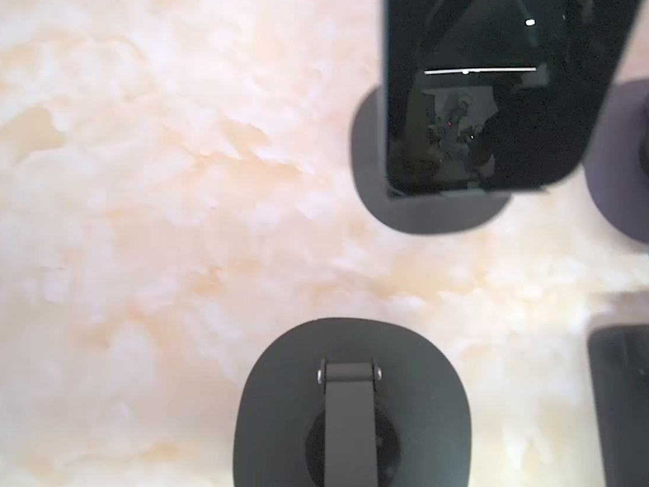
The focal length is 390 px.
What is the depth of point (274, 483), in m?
0.137
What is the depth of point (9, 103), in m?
0.210
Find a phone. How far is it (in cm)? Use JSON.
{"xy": [508, 23], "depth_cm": 10.7}
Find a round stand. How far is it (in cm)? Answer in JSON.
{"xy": [625, 194], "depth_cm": 18.6}
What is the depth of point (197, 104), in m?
0.206
